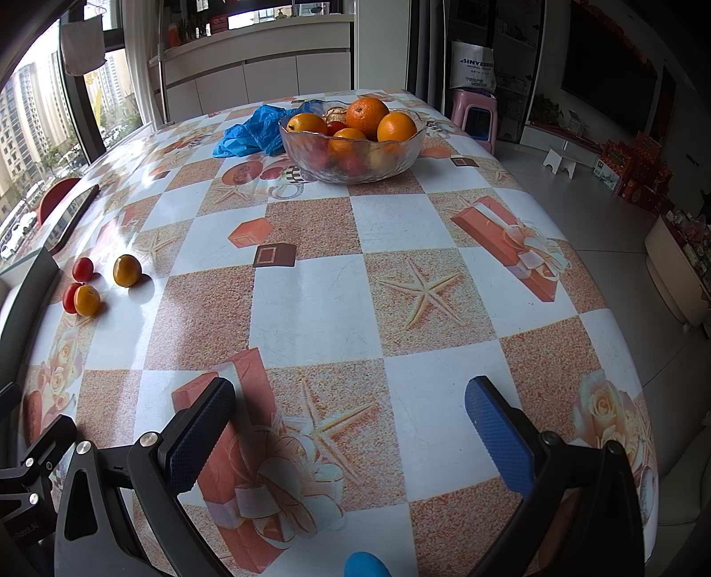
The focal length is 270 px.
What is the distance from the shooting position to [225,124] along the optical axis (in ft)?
1.177

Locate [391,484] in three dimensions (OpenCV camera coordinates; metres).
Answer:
(0.017, 0.072, 0.090)

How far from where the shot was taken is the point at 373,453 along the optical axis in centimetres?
9.8

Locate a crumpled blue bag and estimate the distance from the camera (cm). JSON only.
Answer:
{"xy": [253, 129], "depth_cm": 23.5}

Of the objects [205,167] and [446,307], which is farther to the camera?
[205,167]

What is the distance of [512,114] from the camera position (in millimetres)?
1413

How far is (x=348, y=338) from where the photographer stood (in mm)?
129

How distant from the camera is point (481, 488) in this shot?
0.085m

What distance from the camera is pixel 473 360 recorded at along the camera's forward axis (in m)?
0.120

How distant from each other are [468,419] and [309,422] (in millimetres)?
69

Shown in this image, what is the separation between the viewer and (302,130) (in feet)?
0.614

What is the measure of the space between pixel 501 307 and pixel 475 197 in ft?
0.358

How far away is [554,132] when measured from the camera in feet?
4.710

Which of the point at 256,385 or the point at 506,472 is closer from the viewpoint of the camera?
the point at 506,472

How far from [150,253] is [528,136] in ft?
8.104

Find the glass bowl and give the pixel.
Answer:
(350, 148)

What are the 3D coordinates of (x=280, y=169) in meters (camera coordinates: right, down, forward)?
(-0.065, -0.128, 0.233)

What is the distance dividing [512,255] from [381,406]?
0.131 meters

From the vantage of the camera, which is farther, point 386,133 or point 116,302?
point 386,133
